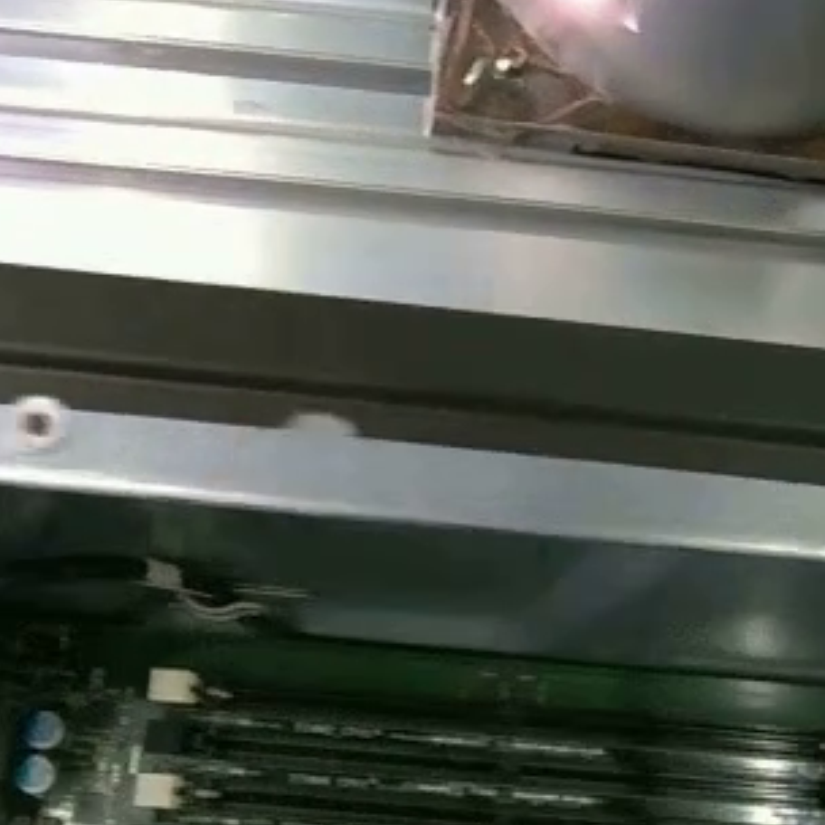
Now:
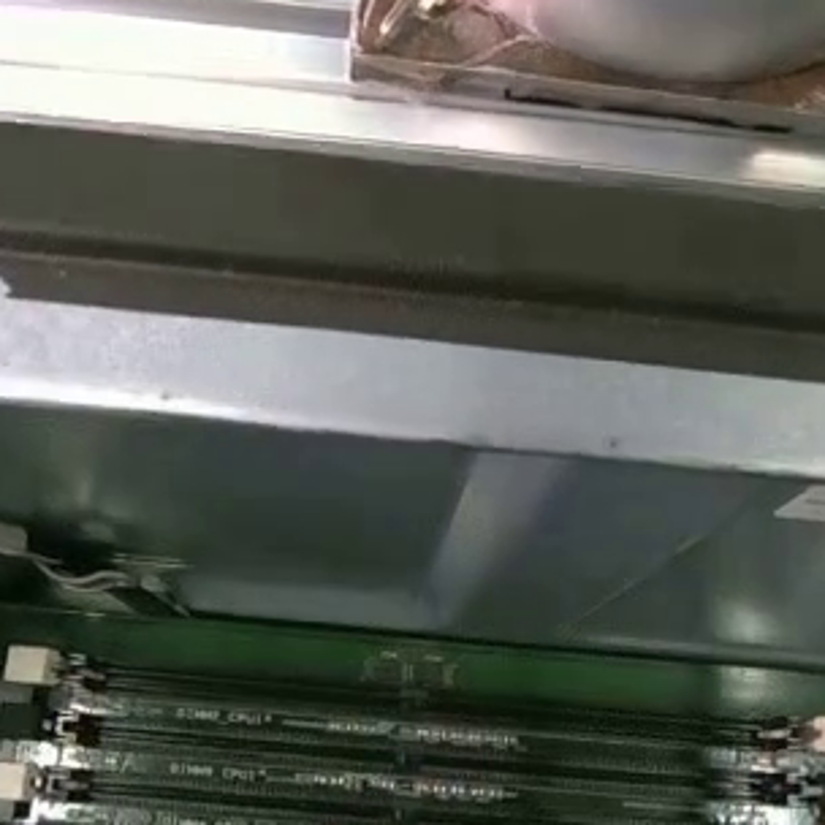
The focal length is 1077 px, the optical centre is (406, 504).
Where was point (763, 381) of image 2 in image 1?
out of view
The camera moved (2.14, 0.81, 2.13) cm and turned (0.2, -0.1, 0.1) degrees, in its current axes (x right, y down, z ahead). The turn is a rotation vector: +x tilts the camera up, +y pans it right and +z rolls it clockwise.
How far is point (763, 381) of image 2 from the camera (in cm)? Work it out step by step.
In image 1: out of view, so can't triangulate
Depth by eye ≈ 7.0 cm
